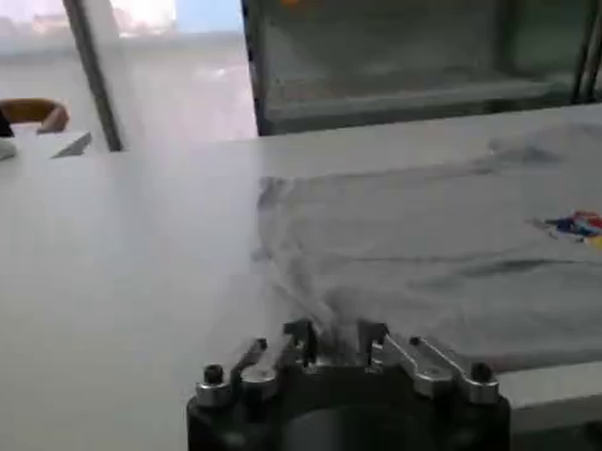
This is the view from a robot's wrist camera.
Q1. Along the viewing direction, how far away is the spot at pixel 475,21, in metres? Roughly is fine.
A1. Close to 1.49 m.

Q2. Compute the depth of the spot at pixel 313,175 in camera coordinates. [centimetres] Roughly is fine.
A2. The spot at pixel 313,175 sits about 53 cm away.

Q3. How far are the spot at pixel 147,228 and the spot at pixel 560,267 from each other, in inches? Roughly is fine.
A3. Looks like 15 in.

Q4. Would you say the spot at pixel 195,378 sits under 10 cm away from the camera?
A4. no

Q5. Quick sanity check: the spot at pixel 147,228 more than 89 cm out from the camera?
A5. no

